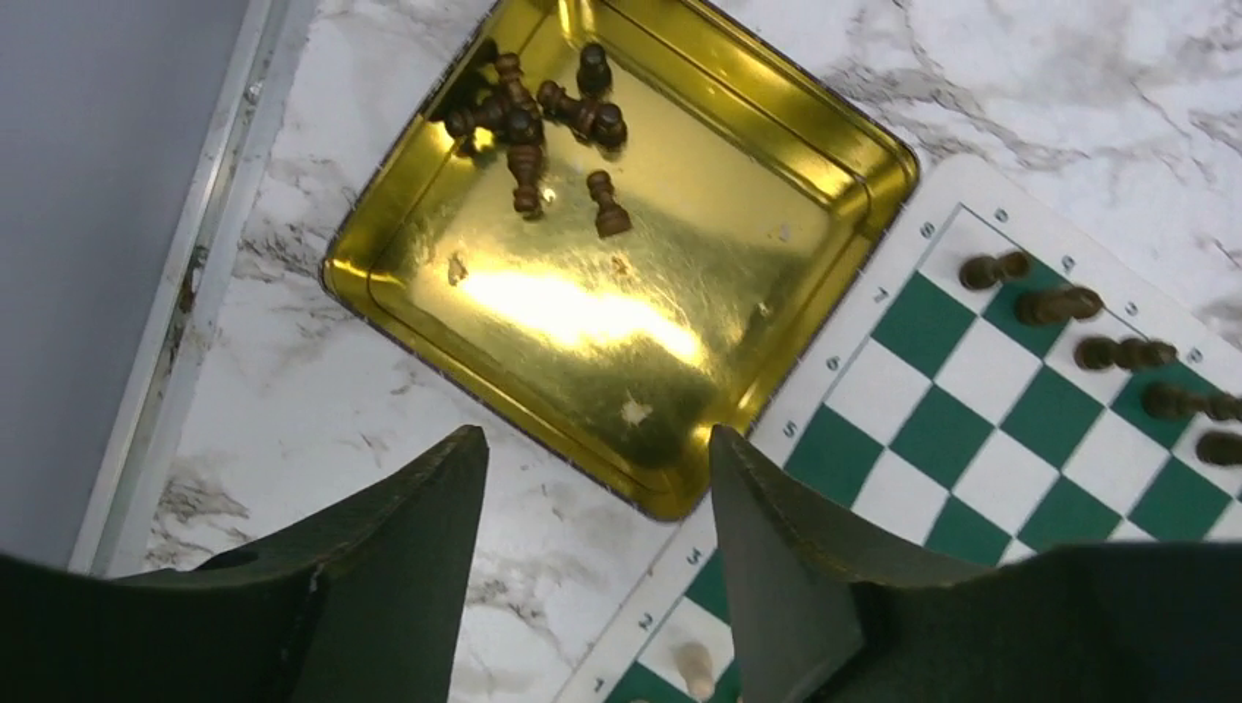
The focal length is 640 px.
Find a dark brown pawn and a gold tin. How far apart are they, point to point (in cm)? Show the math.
Dark brown pawn: at (614, 218), depth ≈ 27.0 cm
Gold tin: at (627, 337), depth ≈ 28.5 cm
Offset across the image ≈ 5.0 cm
Depth offset = 28.5 - 27.0 = 1.5 cm
Total distance = √(offset across the image² + depth offset²) = √(5.0² + 1.5²) = 5.2 cm
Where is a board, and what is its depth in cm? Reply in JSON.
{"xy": [938, 418], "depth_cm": 29.0}
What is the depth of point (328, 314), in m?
0.288
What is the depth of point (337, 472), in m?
0.290
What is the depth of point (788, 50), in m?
0.288
